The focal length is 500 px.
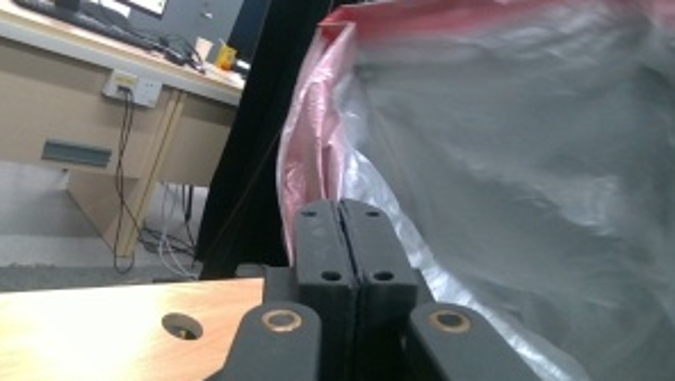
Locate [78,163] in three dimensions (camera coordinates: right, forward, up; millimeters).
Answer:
(-824, 1503, 88)

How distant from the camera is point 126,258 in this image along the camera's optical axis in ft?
5.735

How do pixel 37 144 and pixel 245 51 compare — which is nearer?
pixel 37 144

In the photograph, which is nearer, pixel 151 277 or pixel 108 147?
pixel 108 147

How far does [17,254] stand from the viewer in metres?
1.488

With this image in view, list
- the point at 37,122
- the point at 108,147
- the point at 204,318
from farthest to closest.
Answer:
the point at 108,147, the point at 37,122, the point at 204,318

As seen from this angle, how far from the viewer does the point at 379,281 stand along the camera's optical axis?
8.1 centimetres

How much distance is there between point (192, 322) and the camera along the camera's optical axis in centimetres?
56.3

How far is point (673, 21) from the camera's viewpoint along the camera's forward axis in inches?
7.07

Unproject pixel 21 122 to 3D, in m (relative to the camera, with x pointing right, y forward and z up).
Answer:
(-0.901, 1.333, 0.197)

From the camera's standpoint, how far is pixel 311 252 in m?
0.090

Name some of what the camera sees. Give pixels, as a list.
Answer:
- bag (575, 169)

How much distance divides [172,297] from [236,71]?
5.916 feet

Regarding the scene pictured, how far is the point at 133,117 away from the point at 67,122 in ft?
0.671

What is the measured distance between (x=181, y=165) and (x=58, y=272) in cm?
55.3

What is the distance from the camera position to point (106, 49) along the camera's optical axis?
142.1 cm

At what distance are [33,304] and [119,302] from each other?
0.305ft

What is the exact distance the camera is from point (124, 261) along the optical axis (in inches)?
68.31
